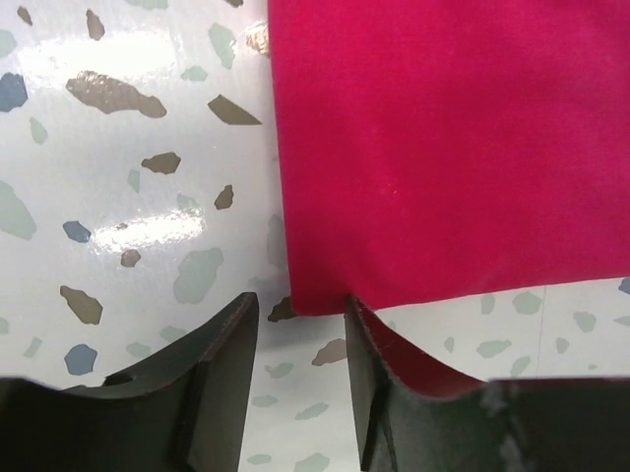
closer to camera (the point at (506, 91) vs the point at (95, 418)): the point at (95, 418)
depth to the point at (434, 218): 15.2 cm
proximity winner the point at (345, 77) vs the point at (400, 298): the point at (345, 77)
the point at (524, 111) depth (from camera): 14.4 cm
